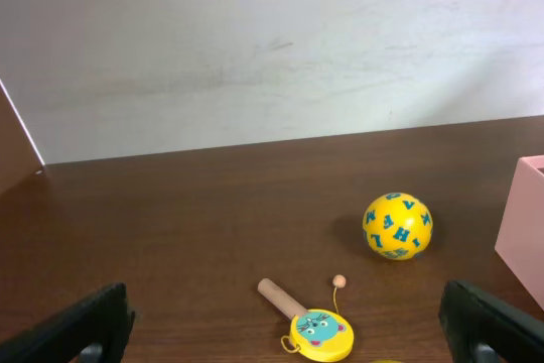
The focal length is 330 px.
Q1. What's the actual width across the yellow ball seen at (396, 222) in cm? Return JSON.
A1. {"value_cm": 6.7}

